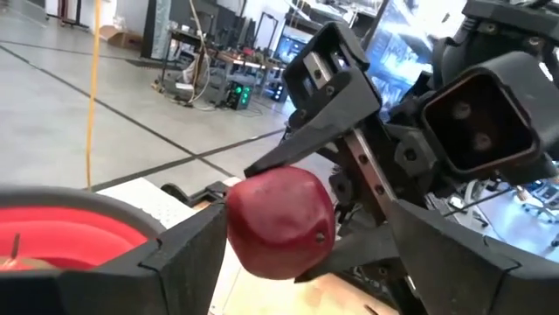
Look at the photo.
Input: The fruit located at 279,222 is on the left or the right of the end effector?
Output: left
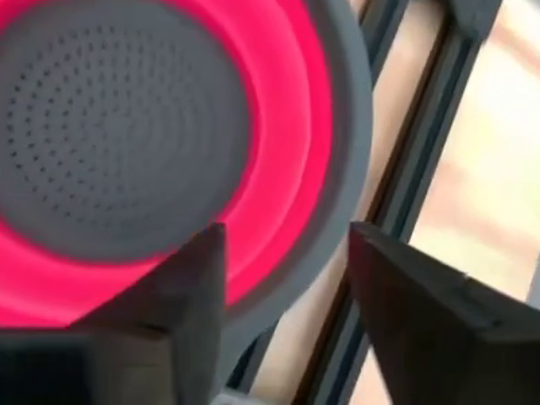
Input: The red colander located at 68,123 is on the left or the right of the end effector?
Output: left
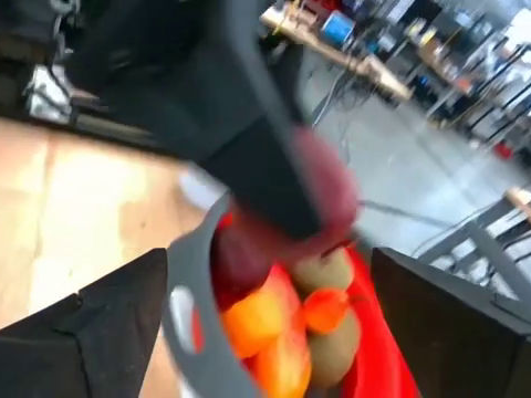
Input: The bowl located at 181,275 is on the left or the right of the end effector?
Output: left
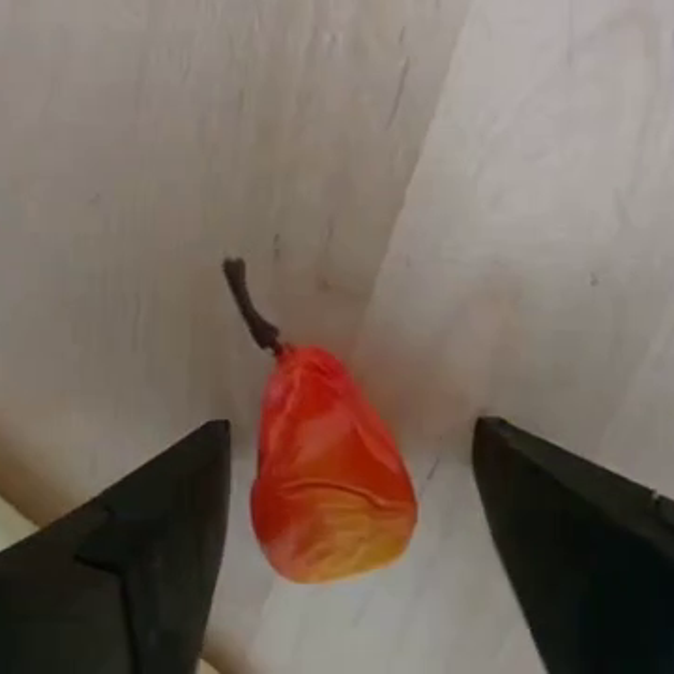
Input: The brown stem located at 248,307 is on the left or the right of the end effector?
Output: left
